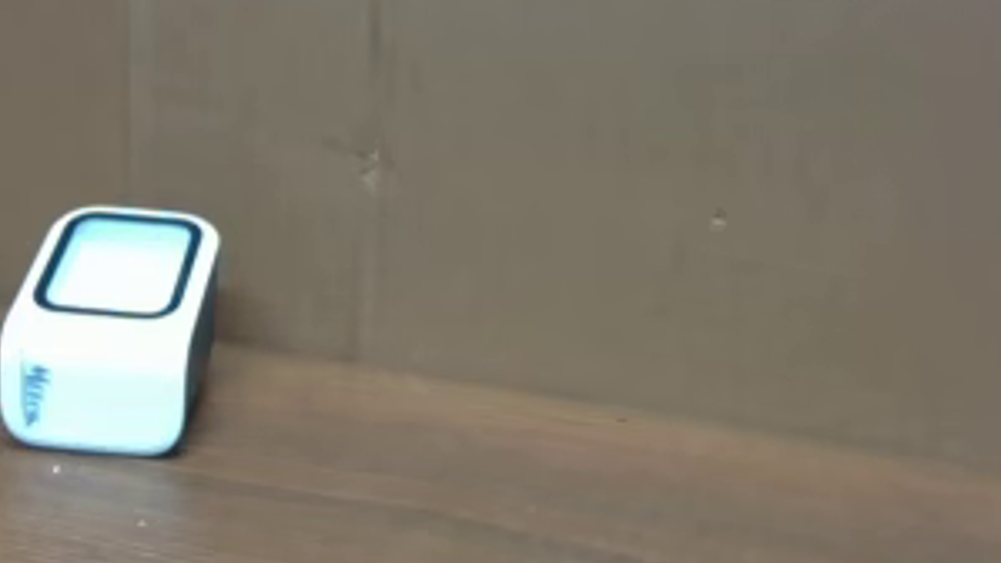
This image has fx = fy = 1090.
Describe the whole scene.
A white, rounded, box-like device with a dark-outlined panel on its top stands on a brown wood-look surface at the left. Behind it is a plain grey-brown wall or panel with a couple of small pale marks. The rest of the surface is mostly empty.
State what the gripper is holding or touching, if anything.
No gripper is visible in the photo, and nothing is seen being held or touched.
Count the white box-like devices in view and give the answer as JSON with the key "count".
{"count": 1}
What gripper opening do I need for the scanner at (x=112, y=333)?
I'd say 9.4 cm.
